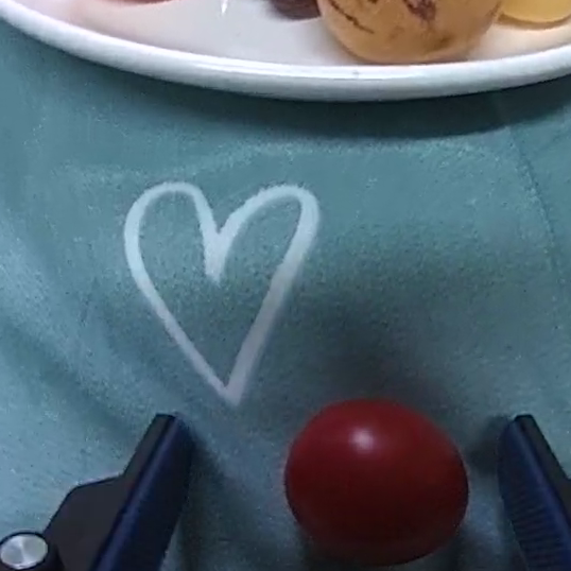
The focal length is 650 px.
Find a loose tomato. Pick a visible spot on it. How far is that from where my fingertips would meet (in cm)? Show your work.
Where the fingertips would meet: pixel (339, 428), depth ≈ 13.1 cm
Loose tomato: pixel (376, 496), depth ≈ 10.2 cm
Forward = object depth - fingertip depth = 10.2 - 13.1 = -2.9 cm
Right of the fingertips ≈ 0.6 cm
Down from the fingertips ≈ 0.4 cm
Distance = √(forward² + right² + down²) = √((-2.9)² + 0.6² + 0.4²) = 3.0 cm
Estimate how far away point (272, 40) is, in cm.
15.3
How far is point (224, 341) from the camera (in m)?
0.131
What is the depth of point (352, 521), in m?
0.102
